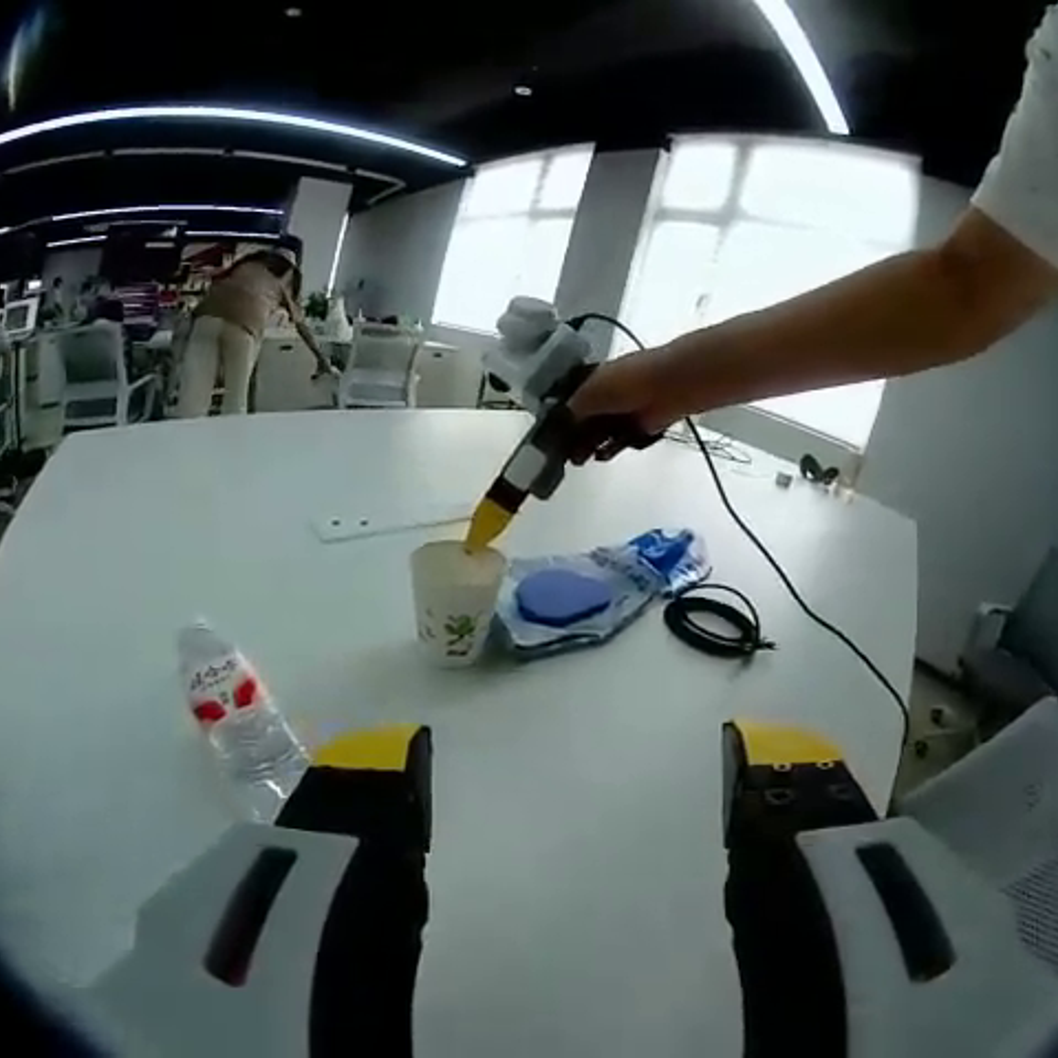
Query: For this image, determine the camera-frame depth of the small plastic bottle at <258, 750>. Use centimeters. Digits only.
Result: 16.8
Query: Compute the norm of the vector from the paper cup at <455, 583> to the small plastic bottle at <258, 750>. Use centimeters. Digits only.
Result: 17.2
